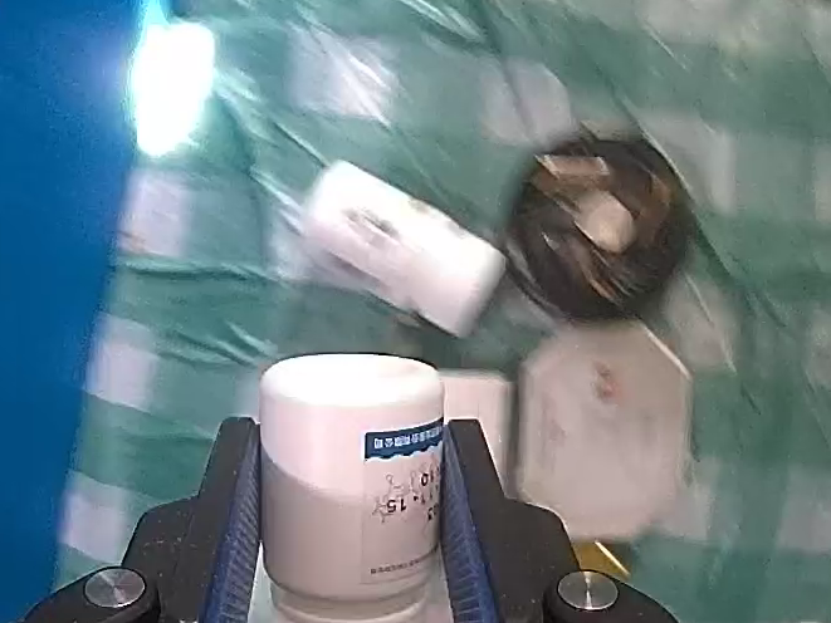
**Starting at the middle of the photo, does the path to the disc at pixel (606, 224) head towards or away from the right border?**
towards

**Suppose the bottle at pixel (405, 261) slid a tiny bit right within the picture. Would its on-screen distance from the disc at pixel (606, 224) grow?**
no

